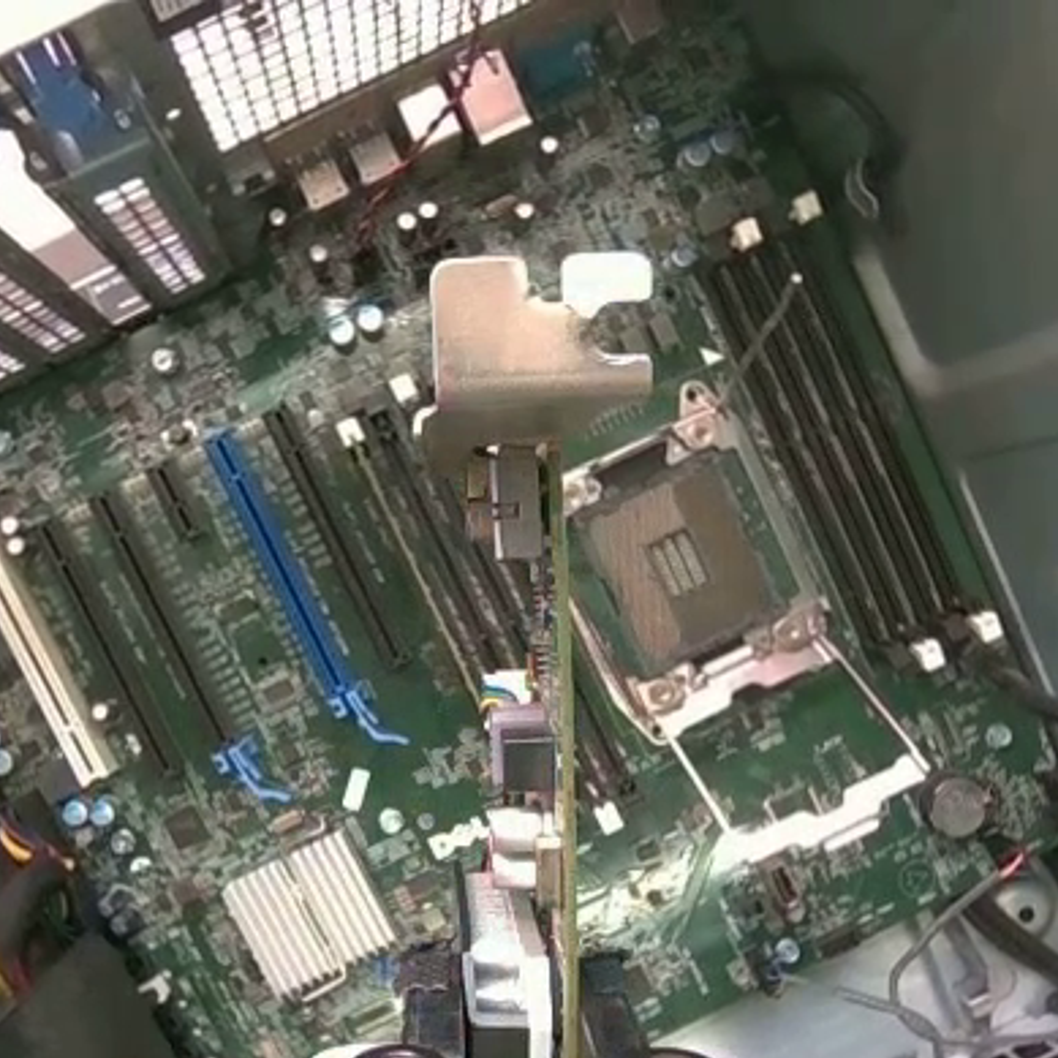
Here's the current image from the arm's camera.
Hey, can you tell me if the small ribbed silver heat sink at (305, 912) is narrower than 20 mm?
(1) Yes (2) No
Answer: (2) No
To get the motherboard at (265, 681) over to the processor socket at (686, 586), would it have to go right or left in the image?
(1) left (2) right
Answer: (2) right
Horizontally, relative to the small ribbed silver heat sink at (305, 912), is the processor socket at (686, 586) left or right in the picture?
(1) left (2) right
Answer: (2) right
In image coordinates, must the small ribbed silver heat sink at (305, 912) move up or down to reach the processor socket at (686, 586)?
(1) down (2) up
Answer: (2) up
vertically in the picture, does the small ribbed silver heat sink at (305, 912) go down or up to reach the motherboard at (265, 681)?
(1) up (2) down
Answer: (1) up
